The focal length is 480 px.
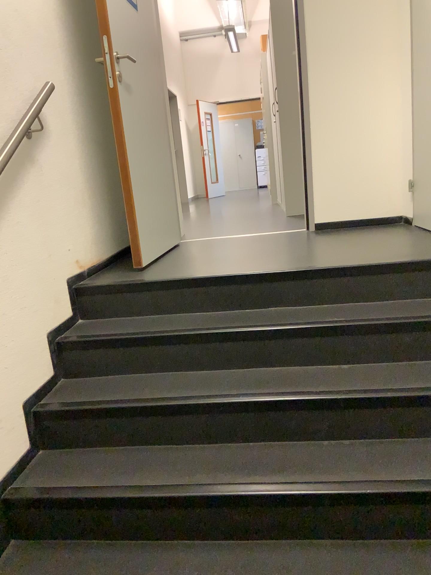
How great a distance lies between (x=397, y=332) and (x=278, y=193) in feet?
10.2

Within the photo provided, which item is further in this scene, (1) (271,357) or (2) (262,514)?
(1) (271,357)

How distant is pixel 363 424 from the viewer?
64.4 inches

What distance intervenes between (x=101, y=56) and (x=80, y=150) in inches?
18.2

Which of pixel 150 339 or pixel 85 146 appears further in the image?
pixel 85 146

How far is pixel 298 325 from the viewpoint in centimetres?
190

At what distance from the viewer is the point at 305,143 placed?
305 centimetres

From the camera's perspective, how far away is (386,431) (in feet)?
5.31

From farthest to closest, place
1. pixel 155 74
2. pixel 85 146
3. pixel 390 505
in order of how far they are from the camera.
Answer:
1. pixel 155 74
2. pixel 85 146
3. pixel 390 505

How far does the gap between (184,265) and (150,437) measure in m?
0.99

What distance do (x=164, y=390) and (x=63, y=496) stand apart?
1.59 feet

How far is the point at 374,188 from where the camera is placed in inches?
124

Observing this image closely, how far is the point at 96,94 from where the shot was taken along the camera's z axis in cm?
263

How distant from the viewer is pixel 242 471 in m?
1.53

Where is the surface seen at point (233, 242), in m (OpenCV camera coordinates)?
(0.12, -0.24, 3.03)

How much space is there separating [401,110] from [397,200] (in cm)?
56

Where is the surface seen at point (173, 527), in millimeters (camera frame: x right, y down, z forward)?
(-130, 767, 1485)

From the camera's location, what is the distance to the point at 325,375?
177 centimetres

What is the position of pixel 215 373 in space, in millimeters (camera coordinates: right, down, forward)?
(4, 361, 1878)

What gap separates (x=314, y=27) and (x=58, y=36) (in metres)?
1.59

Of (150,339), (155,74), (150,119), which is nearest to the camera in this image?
(150,339)

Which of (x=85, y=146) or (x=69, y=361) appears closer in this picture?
(x=69, y=361)

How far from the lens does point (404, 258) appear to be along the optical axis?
213 centimetres
